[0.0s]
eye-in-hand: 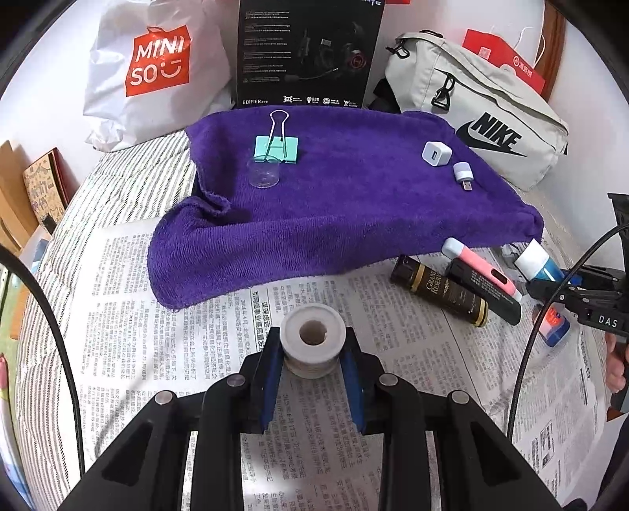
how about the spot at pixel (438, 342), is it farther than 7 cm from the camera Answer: yep
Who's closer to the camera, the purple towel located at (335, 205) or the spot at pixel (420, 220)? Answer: the spot at pixel (420, 220)
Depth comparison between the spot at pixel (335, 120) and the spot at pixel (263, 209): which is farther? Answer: the spot at pixel (335, 120)
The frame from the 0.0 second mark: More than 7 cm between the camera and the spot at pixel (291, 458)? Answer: yep
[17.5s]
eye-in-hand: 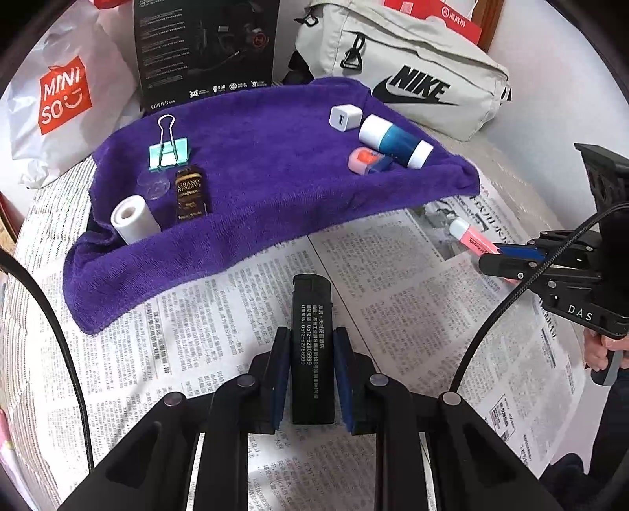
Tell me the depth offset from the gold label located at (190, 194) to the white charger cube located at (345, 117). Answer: about 7.2 cm
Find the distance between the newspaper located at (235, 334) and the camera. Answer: about 13.1 cm
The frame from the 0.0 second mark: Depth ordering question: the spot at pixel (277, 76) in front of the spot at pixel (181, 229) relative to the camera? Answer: nope
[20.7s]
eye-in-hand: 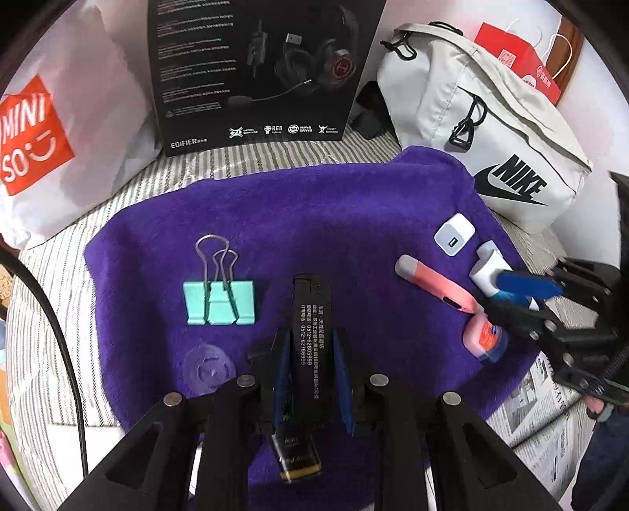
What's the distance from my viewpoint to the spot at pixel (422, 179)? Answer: about 21.0 cm
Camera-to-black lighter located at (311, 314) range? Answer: about 12.1 cm
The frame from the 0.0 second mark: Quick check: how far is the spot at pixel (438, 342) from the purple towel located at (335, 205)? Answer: about 12.7 cm
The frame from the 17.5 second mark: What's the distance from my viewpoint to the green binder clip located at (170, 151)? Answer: about 18.1 cm
